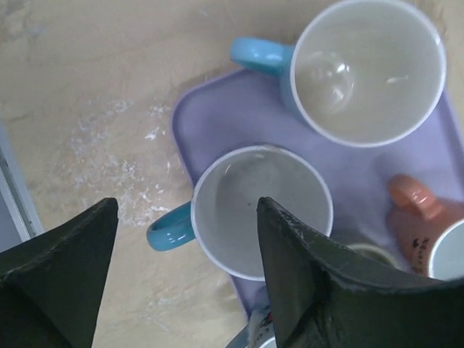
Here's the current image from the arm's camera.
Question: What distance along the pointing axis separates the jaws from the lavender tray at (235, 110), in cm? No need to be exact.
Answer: 14 centimeters

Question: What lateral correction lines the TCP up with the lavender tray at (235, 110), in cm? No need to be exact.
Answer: right by 3 centimeters

